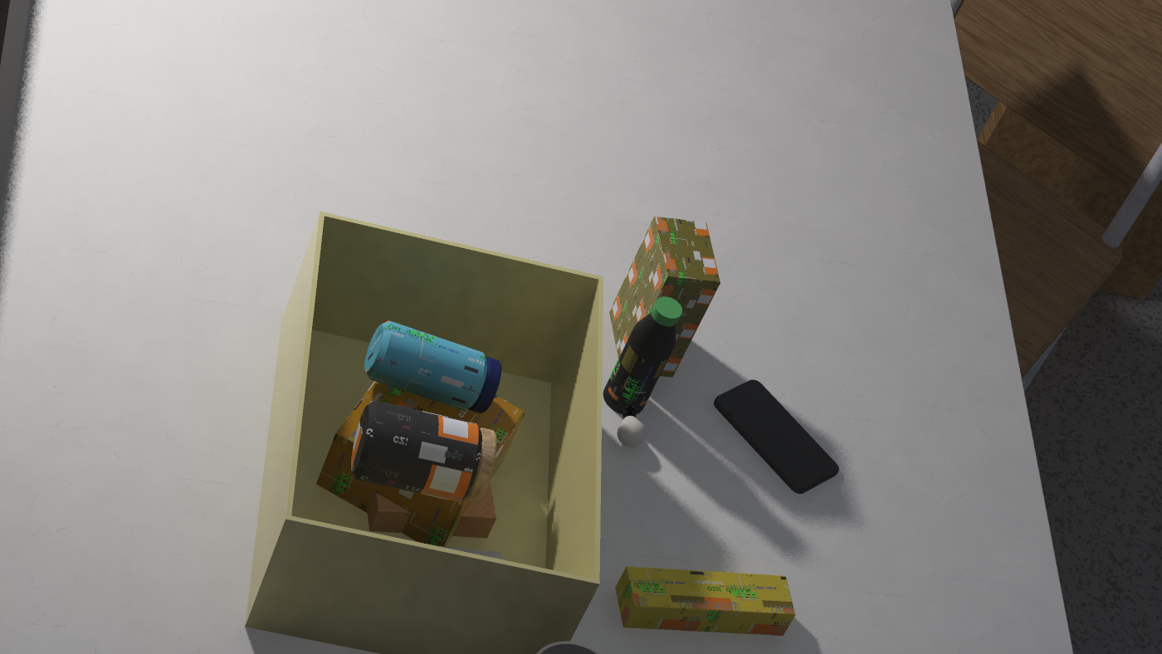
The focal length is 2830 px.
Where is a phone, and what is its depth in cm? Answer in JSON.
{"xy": [776, 436], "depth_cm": 306.2}
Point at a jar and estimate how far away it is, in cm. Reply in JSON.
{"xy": [423, 452], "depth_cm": 269.4}
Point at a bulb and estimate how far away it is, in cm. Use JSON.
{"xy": [631, 428], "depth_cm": 297.5}
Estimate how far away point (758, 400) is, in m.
3.089
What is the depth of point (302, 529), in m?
2.580
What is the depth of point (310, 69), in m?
3.234
